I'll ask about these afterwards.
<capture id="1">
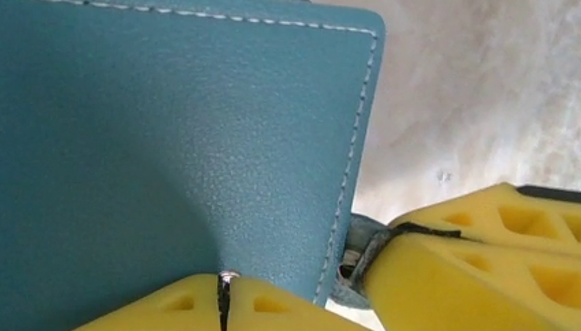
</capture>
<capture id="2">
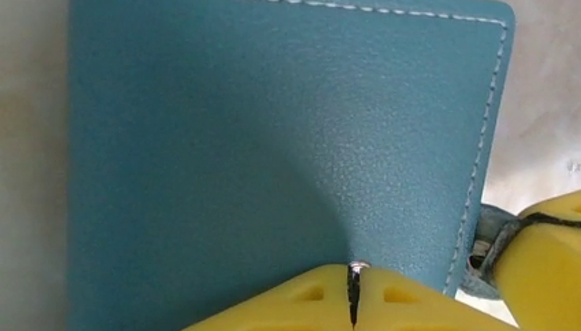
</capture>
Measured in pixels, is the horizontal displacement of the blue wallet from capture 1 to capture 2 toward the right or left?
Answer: right
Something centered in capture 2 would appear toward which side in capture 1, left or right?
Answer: left
